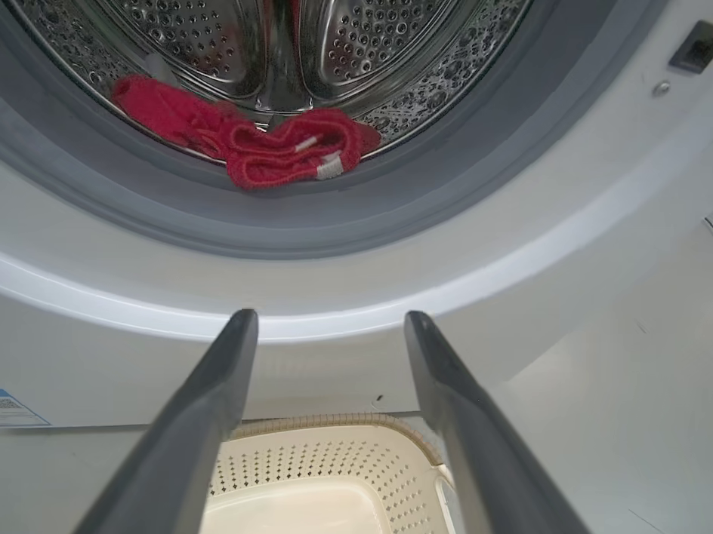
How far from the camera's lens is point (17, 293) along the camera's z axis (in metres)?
0.202

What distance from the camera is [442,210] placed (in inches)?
8.71

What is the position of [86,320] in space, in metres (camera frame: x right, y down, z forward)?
(-0.175, 0.035, 0.230)

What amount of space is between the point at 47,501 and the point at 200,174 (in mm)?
364

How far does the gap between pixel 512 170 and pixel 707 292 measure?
943 mm

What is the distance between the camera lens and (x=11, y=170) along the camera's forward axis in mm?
164

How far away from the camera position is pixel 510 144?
7.59 inches

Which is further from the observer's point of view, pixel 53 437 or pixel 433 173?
pixel 53 437

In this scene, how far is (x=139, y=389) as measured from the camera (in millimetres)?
318

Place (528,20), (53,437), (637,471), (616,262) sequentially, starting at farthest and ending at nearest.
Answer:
(637,471), (53,437), (616,262), (528,20)

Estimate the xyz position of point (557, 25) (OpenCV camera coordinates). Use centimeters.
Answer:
(9.2, -11.1, 17.0)

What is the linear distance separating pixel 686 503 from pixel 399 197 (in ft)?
2.035

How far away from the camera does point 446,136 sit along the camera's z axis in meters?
0.221

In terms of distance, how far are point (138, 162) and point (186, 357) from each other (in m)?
0.152

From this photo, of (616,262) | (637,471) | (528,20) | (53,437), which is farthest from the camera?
(637,471)

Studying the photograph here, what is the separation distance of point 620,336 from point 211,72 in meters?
0.786

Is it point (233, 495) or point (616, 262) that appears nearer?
point (616, 262)

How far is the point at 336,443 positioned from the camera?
354 mm

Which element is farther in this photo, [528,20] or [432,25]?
[432,25]

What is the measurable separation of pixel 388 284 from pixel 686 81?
0.195 m

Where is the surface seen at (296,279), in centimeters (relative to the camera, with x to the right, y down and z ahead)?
(-4.2, 0.9, 25.9)

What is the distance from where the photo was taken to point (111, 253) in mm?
216

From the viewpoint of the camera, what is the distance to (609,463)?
20.29 inches
